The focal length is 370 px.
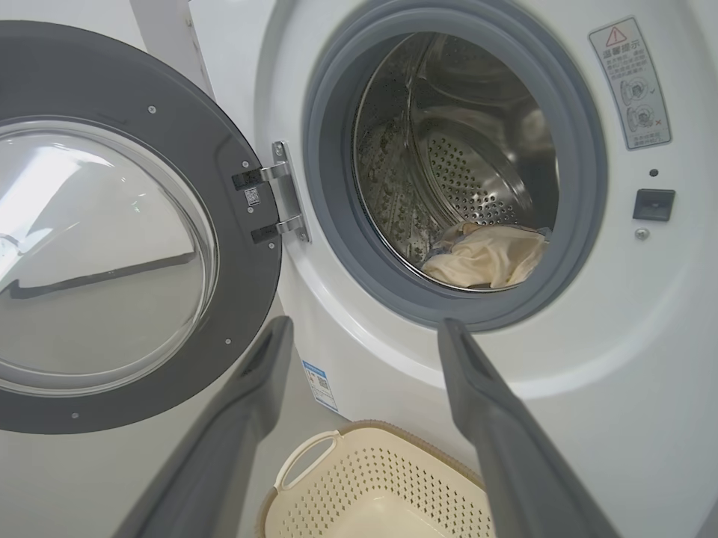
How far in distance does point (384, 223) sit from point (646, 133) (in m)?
0.47

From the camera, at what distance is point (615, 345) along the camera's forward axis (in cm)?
29.9

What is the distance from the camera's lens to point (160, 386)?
46.2cm

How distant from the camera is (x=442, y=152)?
723 millimetres

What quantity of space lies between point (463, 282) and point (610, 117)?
27.0 cm

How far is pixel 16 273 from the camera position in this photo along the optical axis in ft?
1.15

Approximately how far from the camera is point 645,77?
0.23 meters

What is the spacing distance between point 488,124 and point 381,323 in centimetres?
39.6

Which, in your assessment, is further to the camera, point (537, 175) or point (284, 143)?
point (537, 175)

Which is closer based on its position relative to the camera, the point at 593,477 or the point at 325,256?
the point at 593,477

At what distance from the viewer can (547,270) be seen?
31.5cm

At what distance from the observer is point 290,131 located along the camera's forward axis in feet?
1.50

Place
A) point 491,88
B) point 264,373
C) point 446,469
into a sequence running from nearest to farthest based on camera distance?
1. point 264,373
2. point 446,469
3. point 491,88

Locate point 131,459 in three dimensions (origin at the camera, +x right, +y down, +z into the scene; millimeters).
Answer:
(-453, 377, 683)

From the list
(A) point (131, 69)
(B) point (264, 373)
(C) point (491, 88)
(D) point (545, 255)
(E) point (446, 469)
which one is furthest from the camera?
(C) point (491, 88)

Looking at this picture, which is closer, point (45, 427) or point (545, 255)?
point (545, 255)

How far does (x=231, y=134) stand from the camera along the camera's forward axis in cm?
43.4

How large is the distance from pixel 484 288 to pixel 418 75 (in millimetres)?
426

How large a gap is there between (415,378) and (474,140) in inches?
17.25

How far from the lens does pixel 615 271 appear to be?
11.14 inches

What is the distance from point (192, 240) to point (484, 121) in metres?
0.51

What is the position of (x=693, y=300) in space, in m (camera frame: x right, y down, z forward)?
(0.225, 0.021, 0.241)

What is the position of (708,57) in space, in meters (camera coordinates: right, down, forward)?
(0.185, -0.113, 0.195)
